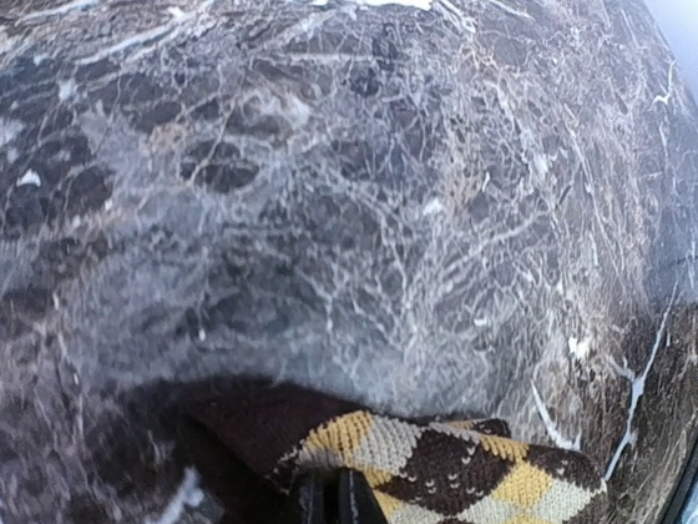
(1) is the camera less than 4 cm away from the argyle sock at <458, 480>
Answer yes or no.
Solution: no
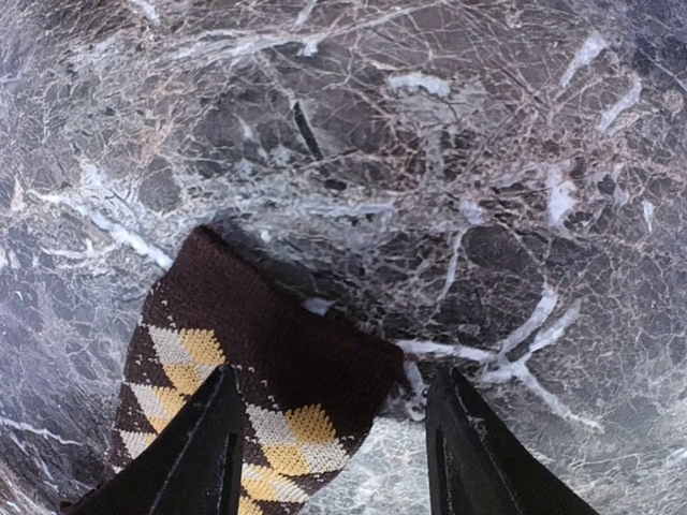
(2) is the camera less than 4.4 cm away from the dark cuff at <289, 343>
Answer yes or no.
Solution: no
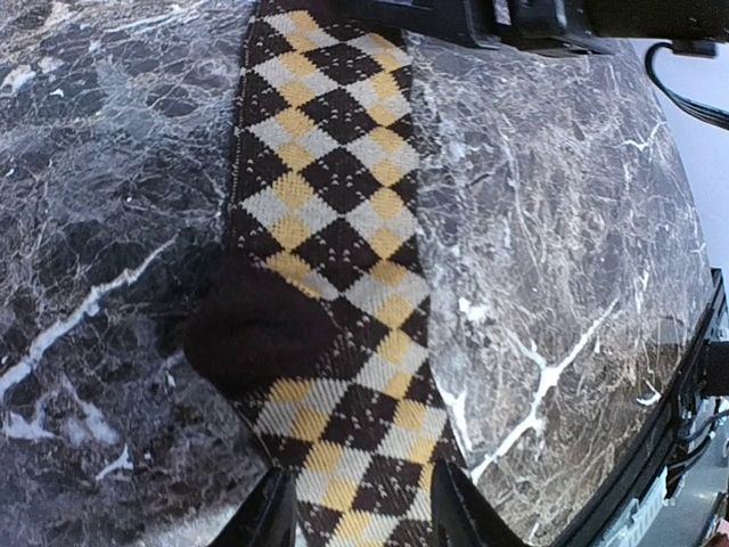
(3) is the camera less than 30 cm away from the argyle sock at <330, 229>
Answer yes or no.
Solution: yes
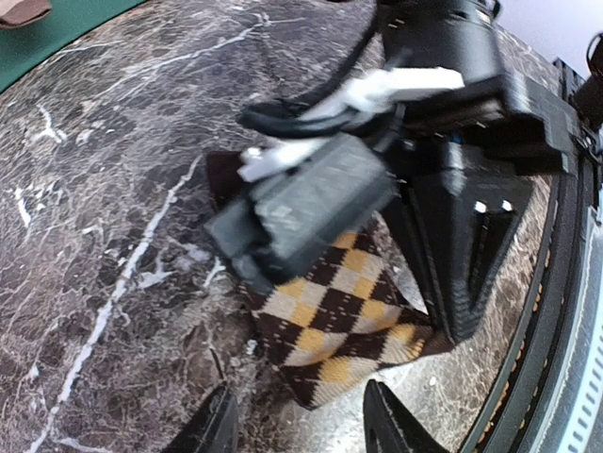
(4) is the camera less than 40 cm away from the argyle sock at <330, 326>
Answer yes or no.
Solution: yes
